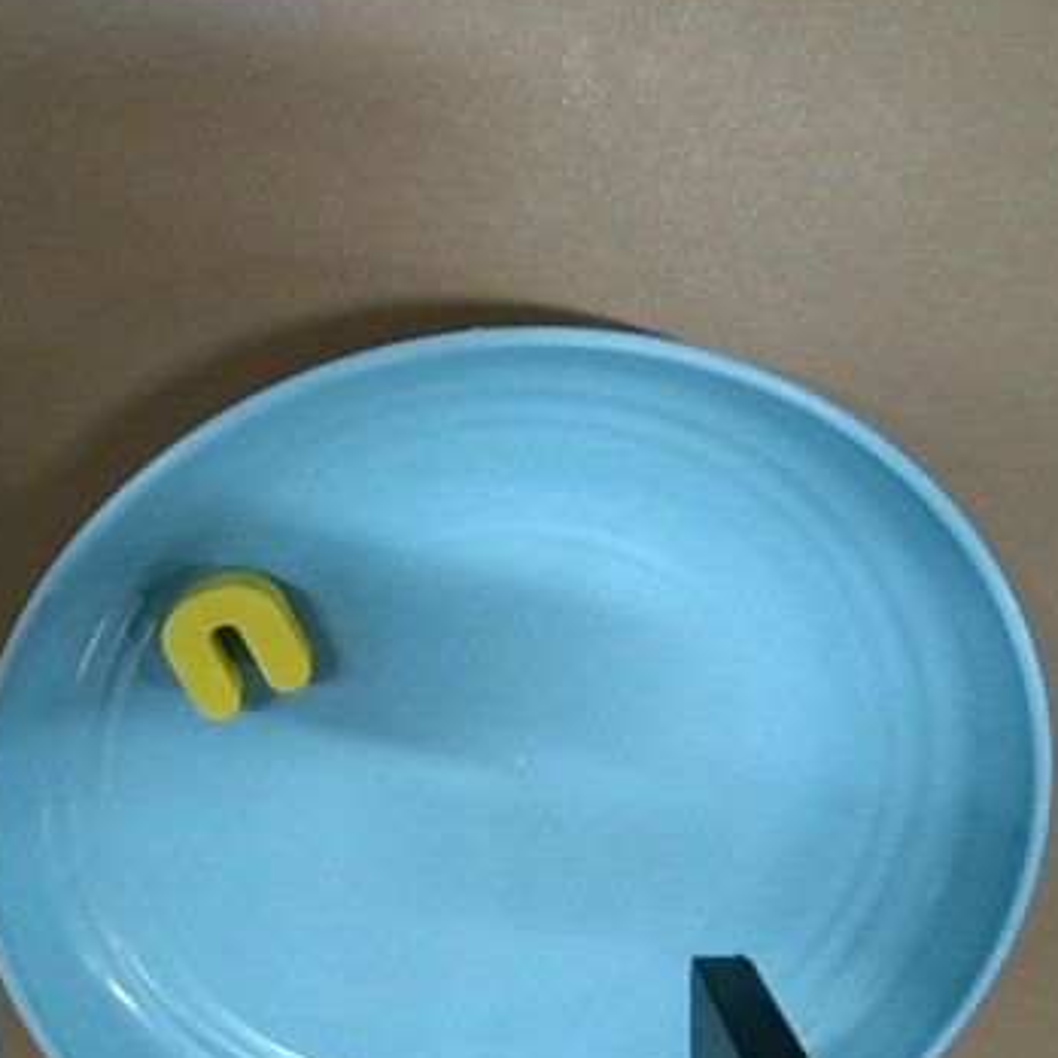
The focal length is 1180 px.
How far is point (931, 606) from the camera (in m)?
0.211
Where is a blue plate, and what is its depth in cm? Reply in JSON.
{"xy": [785, 725], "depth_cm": 23.0}
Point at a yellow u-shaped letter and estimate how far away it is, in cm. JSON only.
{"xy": [241, 639], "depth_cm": 21.8}
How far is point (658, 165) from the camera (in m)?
0.196
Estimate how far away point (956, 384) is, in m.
0.212
